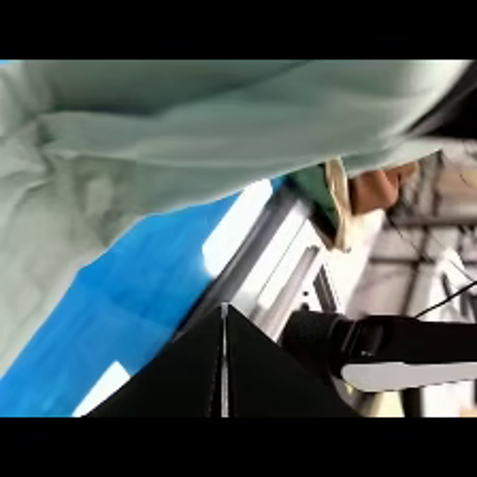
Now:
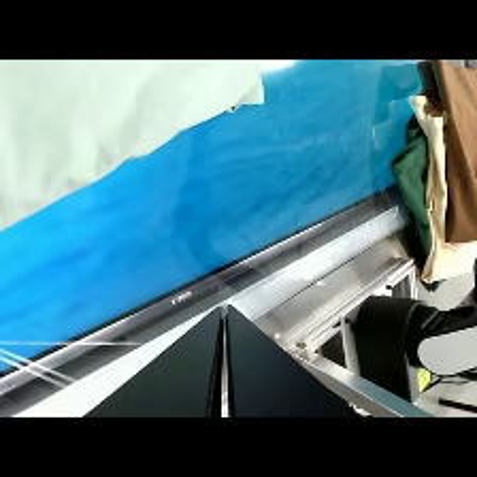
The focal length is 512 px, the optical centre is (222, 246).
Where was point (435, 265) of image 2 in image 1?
[345, 237]
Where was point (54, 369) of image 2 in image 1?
out of view
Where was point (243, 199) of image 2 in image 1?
[141, 308]
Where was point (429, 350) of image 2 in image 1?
[350, 371]
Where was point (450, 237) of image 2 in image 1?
[356, 210]
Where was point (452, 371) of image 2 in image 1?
[373, 387]
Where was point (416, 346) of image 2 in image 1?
[338, 367]
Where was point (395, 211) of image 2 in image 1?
[298, 208]
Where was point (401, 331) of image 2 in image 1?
[323, 356]
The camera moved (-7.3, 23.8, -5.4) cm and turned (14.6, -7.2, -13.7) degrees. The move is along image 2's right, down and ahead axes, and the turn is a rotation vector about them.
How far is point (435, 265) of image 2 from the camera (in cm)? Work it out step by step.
Same point in image 1: (345, 237)
Lens distortion: small
Without the rotation = (345, 237) rotated by (-14.6, 7.2, 13.7) degrees = (403, 411)
Shift in y = 411 - 265 = 146 px
Pixels from centre = 411 - 246 = 165 px
Depth = (focal length * move down - pixels from centre * move ahead) / shift = (512 * 23.8 - 165 * (-5.4)) / 146 = (12185.6 - (-891)) / 146 = 13076.6 / 146 = 89.6 cm
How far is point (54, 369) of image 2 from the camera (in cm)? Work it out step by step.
Same point in image 1: out of view, so can't triangulate
Depth by eye ~ 41.5 cm
